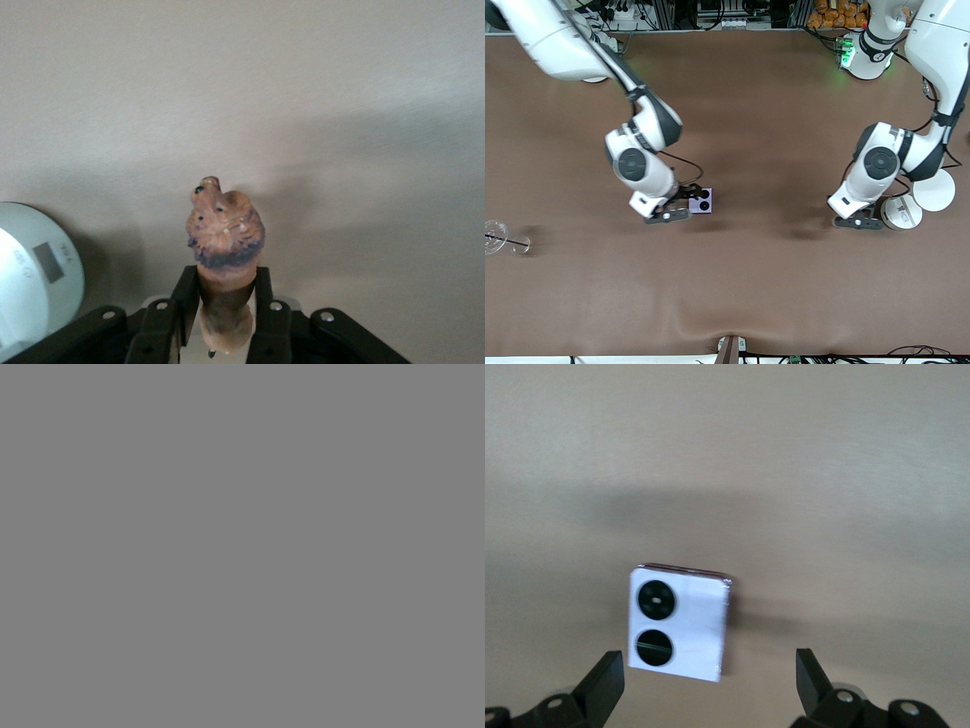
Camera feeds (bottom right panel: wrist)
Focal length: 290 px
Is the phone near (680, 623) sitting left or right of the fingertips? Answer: left
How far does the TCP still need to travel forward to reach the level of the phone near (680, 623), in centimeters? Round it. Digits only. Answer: 6
